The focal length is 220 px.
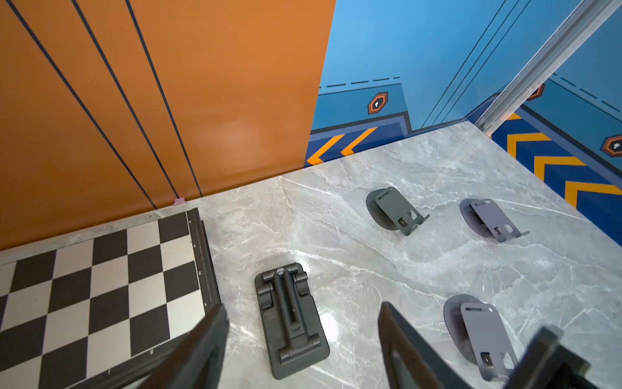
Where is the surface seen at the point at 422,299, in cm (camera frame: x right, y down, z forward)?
(17.6, 15.0, 32.2)

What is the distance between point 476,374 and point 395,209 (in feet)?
0.74

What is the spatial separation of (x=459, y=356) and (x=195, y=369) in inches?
14.21

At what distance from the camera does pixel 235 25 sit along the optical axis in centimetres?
22.5

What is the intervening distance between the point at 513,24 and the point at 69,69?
65.4cm

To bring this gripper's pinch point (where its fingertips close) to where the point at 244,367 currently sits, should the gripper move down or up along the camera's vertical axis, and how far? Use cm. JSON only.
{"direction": "down", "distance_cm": 13.9}

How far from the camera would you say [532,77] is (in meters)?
0.51

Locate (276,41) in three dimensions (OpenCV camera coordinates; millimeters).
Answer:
(-32, -163, 252)

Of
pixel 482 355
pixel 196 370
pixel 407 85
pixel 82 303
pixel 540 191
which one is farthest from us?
pixel 540 191

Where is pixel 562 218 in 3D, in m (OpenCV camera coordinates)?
(0.537, 0.053, 0.451)

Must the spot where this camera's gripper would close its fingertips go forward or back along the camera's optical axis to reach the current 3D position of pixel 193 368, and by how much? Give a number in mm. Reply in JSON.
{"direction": "back", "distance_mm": 29}

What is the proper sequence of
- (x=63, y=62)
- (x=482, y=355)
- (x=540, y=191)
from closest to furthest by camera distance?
(x=63, y=62), (x=482, y=355), (x=540, y=191)

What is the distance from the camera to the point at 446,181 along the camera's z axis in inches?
18.32

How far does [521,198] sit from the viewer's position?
0.47m

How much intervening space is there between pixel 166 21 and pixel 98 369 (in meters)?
0.31

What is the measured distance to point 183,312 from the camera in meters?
0.24

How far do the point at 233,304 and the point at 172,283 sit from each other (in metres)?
0.08

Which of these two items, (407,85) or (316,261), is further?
(407,85)

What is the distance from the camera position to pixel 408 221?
375 mm

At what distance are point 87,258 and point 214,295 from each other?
0.507 ft

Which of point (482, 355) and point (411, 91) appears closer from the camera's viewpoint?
point (482, 355)

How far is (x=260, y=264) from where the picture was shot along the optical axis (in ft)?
1.04

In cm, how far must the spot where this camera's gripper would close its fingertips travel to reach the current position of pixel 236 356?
22.1

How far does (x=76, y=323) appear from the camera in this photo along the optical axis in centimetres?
22.2

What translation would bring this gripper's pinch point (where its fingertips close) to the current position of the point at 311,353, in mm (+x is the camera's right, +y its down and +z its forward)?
(9, 121, 150)

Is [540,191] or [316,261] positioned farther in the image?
[540,191]

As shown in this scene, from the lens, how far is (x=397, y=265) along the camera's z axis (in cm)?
34.7
